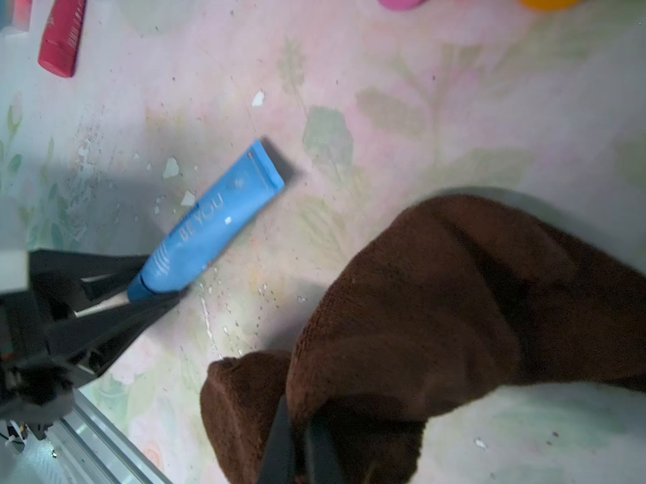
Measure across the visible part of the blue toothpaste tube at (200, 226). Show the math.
Real span ≈ 3.4 cm
Opposite edges: (187, 213), (223, 248)
Apparent span = √((223 − 187)² + (248 − 213)²) = 50 px
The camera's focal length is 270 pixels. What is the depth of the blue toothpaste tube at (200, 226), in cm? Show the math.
Depth = focal length × real span ÷ apparent span = 270 × 3.4 ÷ 50 = 18.4 cm
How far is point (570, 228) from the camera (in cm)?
11.9
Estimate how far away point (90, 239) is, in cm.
31.0
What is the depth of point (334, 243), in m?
0.17
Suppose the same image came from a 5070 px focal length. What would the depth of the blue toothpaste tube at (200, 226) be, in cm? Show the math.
Depth = focal length × real span ÷ apparent span = 5070 × 3.4 ÷ 50 = 344.8 cm
